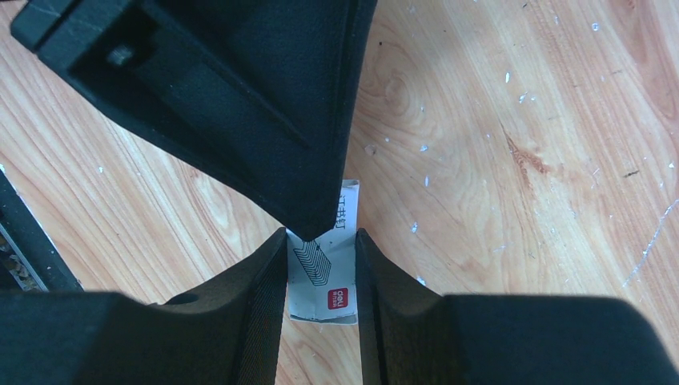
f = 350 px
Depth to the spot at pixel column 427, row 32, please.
14.1 centimetres from the camera.

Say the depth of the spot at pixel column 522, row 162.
14.9 centimetres, roughly.

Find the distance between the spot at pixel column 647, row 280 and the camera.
It's roughly 15.7 centimetres from the lens.

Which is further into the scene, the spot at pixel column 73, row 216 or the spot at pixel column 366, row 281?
The spot at pixel column 73, row 216 sits farther back.

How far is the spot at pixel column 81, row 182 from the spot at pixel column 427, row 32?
roughly 16.2 centimetres

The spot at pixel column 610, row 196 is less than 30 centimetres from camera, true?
yes

